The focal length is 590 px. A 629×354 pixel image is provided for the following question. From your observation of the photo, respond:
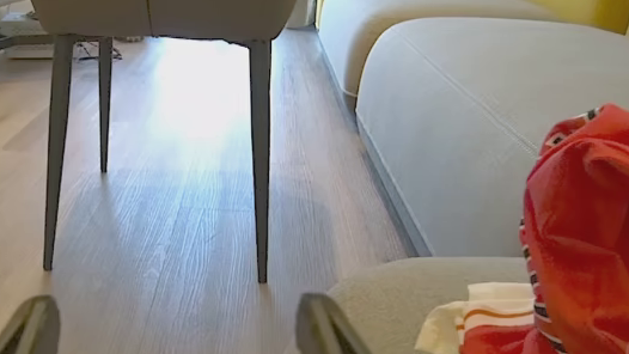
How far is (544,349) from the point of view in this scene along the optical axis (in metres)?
0.276

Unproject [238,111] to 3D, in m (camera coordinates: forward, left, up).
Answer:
(1.922, 0.246, 0.210)

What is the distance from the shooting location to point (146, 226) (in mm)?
1144

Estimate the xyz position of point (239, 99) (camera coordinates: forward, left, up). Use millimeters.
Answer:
(2063, 260, 266)

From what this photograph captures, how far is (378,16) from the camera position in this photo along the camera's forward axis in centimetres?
171.9

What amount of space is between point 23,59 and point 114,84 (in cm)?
69.1

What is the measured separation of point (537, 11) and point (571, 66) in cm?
77.5

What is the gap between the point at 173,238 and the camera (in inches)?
43.97

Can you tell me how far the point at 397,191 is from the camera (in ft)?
3.794

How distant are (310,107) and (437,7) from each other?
510mm

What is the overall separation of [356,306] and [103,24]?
62.0cm

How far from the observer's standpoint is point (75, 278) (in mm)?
951

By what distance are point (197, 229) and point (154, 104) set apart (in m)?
0.916

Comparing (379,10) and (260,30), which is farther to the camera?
(379,10)

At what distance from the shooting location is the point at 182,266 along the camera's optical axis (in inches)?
40.42

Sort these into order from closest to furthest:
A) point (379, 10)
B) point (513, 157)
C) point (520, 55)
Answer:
point (513, 157), point (520, 55), point (379, 10)

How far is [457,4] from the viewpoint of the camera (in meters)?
1.686

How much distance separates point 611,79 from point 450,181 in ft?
0.866

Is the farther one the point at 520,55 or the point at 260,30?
the point at 520,55

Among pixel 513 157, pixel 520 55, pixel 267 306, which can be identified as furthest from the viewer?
pixel 520 55

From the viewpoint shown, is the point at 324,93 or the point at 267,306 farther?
the point at 324,93

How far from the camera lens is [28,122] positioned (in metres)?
1.714

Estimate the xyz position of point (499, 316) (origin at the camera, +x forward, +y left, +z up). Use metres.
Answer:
(0.315, -0.088, -0.070)
